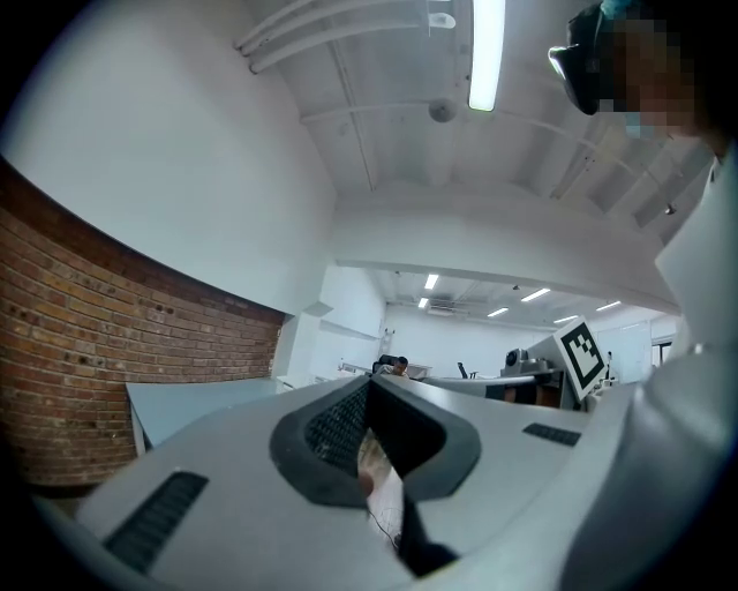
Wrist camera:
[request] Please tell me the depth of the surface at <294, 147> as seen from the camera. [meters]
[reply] 1.24
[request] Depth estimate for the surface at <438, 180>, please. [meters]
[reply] 1.88
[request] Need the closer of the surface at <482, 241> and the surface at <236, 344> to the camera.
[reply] surface at <236, 344>
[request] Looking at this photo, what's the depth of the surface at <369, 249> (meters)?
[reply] 1.89
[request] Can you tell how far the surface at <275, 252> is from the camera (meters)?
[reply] 1.33
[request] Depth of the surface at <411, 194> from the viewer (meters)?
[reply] 1.99
